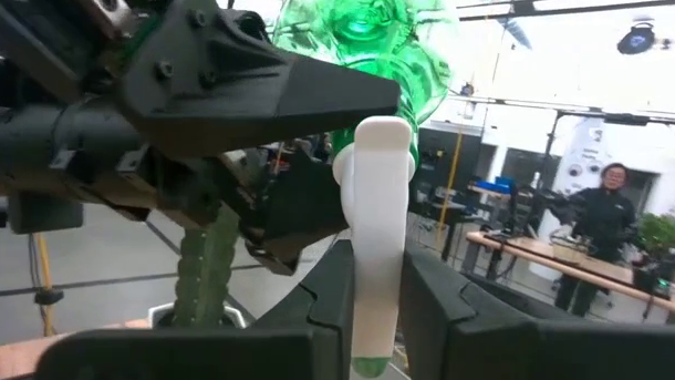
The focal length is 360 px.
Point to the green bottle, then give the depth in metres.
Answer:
(375, 36), 0.137 metres

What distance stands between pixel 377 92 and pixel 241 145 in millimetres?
48

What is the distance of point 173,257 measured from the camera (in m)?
3.152

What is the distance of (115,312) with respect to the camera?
2.191 meters

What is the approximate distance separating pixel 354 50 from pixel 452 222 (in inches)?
103.33

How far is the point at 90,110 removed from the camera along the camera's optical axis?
16.4 cm

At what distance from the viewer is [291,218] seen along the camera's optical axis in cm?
17.4

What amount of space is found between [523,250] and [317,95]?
8.375 feet

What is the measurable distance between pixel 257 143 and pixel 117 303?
2694 mm

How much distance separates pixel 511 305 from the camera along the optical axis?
209.8 centimetres

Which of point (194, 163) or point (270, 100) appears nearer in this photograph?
point (270, 100)

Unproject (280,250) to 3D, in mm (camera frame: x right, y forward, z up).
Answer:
(-29, 181, -31)

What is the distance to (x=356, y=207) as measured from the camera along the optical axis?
9.5 centimetres

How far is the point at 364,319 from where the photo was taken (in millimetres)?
104

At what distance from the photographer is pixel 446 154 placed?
8.378ft

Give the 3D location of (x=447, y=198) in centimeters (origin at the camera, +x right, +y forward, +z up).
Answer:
(77.5, 251.5, -6.3)

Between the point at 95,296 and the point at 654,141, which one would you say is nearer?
the point at 95,296

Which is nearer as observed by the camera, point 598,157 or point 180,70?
point 180,70
